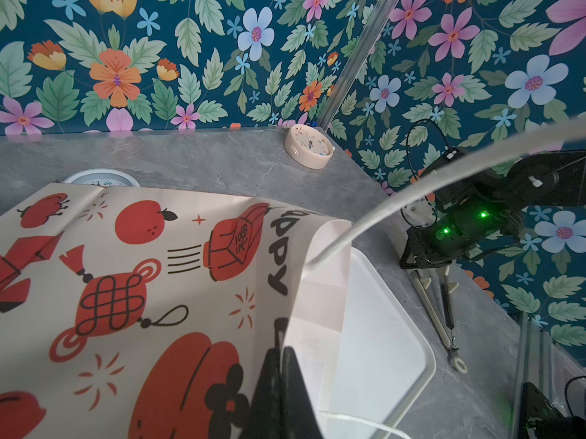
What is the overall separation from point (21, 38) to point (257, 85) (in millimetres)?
388

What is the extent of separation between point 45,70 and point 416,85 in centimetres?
74.6

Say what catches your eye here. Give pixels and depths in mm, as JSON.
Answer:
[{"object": "paper bag", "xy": [134, 285], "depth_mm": 178}, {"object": "beige clock", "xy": [309, 146], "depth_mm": 617}]

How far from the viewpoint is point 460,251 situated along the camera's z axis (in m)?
0.394

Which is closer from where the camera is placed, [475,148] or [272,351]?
[272,351]

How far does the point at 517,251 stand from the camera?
601 mm

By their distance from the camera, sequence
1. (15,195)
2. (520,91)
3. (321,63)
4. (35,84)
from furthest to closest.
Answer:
(321,63), (520,91), (35,84), (15,195)

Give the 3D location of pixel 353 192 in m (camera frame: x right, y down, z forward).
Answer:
(0.151, -0.062, 0.628)

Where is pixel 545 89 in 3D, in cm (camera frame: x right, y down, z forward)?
(49.7, -23.9, 50.9)

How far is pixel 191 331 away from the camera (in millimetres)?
141

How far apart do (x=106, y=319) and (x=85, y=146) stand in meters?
0.321

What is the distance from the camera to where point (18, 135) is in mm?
343

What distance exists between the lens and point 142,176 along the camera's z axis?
37.6 centimetres

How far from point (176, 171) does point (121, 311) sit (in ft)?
0.964

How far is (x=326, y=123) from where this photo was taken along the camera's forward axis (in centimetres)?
83.6

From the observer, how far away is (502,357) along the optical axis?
0.482 meters

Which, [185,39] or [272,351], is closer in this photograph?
[272,351]

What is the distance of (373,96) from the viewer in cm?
72.7
